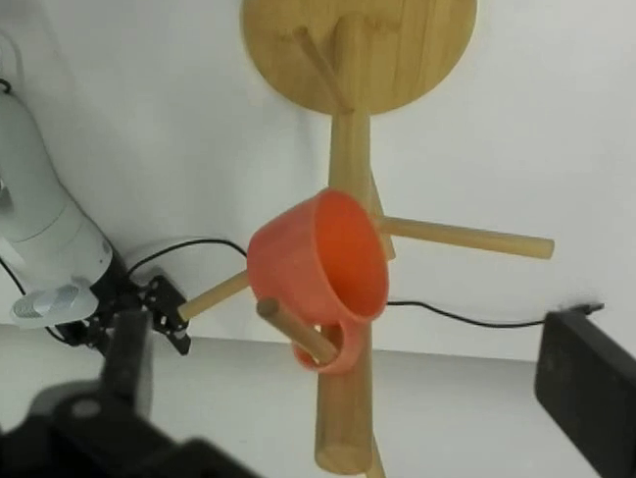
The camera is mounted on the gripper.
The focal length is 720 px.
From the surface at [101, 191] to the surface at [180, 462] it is 57 centimetres.
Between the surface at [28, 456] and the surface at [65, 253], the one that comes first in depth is the surface at [28, 456].
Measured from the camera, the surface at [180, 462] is 9 centimetres away.
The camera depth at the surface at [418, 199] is 64 centimetres.
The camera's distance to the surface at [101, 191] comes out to 63 centimetres.
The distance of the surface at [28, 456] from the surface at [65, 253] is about 53 centimetres.
